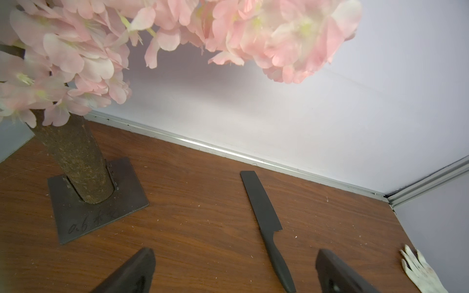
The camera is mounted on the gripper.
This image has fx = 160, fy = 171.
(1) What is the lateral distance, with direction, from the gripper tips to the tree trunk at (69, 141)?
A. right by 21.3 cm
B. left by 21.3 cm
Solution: B
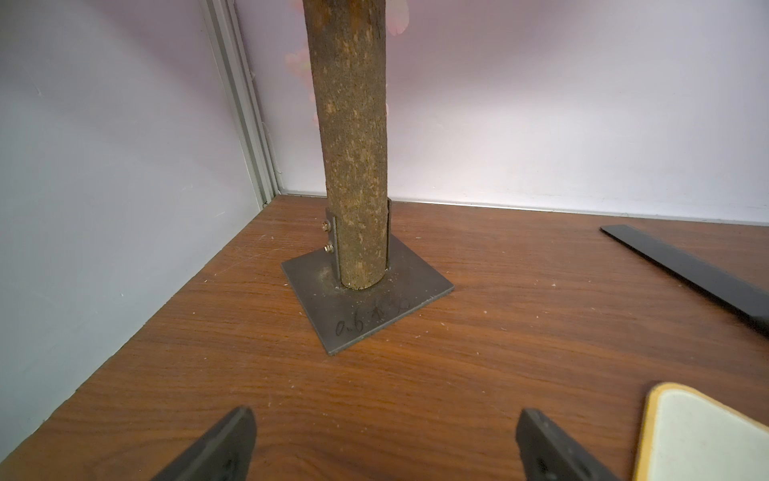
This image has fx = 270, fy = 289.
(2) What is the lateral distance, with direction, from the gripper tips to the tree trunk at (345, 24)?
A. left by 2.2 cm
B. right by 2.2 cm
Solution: A
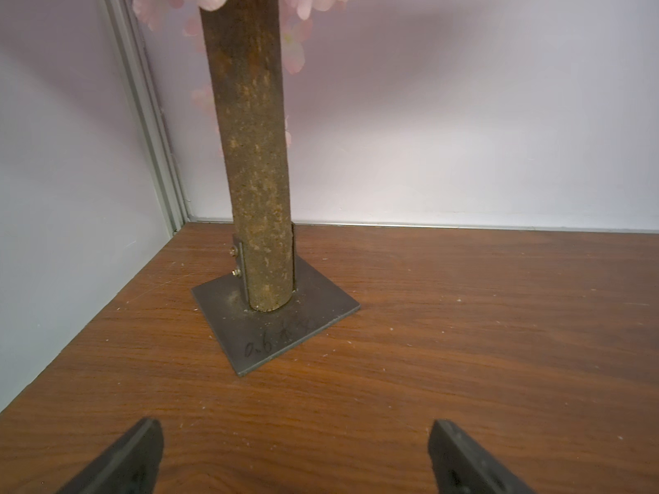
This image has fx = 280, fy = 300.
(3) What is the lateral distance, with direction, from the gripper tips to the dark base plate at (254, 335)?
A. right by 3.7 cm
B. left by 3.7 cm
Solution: B
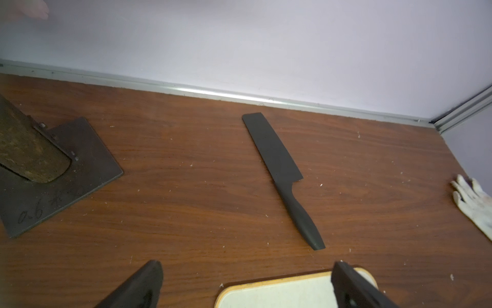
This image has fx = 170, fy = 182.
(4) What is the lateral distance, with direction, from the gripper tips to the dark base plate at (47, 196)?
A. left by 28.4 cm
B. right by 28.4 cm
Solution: A
